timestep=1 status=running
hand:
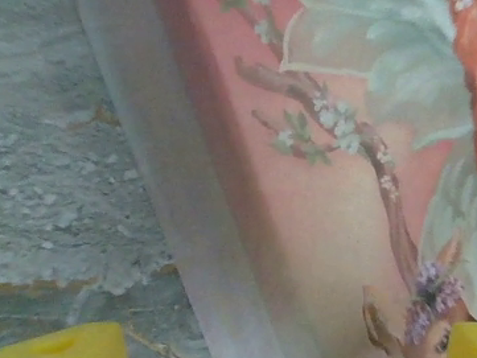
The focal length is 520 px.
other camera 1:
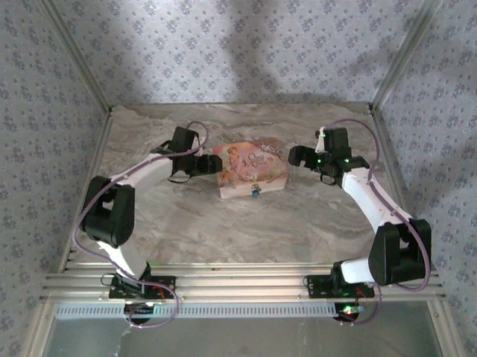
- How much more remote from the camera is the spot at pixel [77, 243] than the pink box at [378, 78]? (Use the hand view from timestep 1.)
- 6.0 centimeters.
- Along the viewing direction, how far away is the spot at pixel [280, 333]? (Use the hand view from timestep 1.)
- 10.7 centimeters.
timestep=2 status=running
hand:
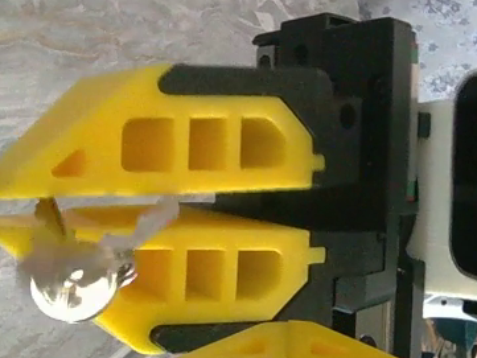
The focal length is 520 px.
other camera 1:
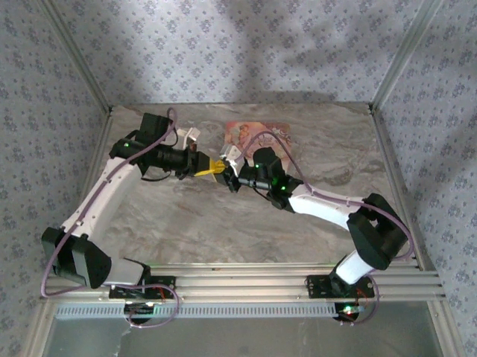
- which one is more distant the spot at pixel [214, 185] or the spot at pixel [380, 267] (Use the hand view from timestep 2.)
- The spot at pixel [380, 267].
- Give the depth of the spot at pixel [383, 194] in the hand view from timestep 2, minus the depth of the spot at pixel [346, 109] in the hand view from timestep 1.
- 2.5 centimeters.
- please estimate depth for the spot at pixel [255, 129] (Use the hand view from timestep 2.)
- 10.4 centimeters.
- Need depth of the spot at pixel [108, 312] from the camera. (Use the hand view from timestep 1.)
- 16.4 centimeters.
